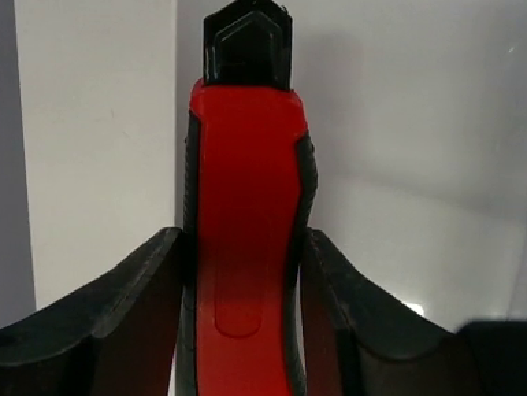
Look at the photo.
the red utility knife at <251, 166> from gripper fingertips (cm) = 3.4
